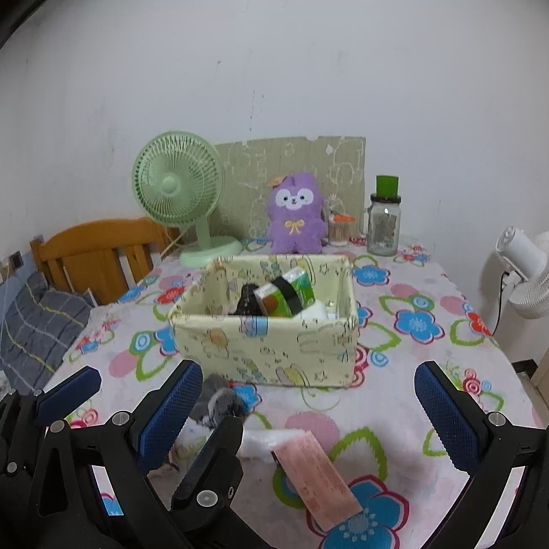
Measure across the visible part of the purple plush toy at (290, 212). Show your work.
Real size ≈ 12.7 cm
Edges: (268, 213), (320, 212)
Size in the image = √((320 − 268)² + (213 − 212)²) = 52 px
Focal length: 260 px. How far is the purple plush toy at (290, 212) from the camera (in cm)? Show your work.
Depth = focal length × real size / size in the image = 260 × 12.7 / 52 = 63.5 cm
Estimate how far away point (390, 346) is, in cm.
33.5
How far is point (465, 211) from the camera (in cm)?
65.8
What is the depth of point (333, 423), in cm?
24.1
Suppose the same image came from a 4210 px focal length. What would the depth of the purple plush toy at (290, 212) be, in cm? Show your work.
Depth = focal length × real size / size in the image = 4210 × 12.7 / 52 = 1028.2 cm
